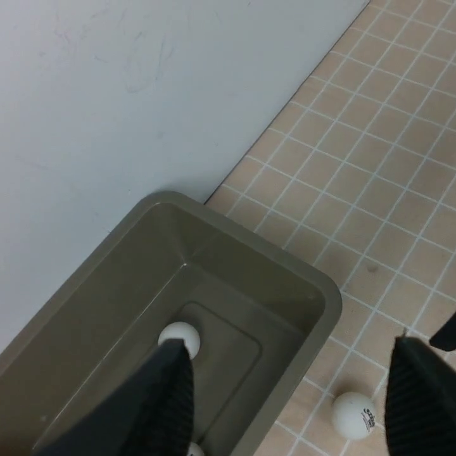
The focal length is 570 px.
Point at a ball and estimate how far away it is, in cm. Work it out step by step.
Location: (353, 407)
Endpoints: (332, 416), (374, 416)
Size in the image = 374 − 332 = 42 px
True size ≈ 3.6 cm
Distance = focal length × true size ÷ size in the image = 570 × 3.6 ÷ 42 = 48.9 cm
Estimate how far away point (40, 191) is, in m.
0.445
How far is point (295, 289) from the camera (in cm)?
51.5
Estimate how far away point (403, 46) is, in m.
0.789
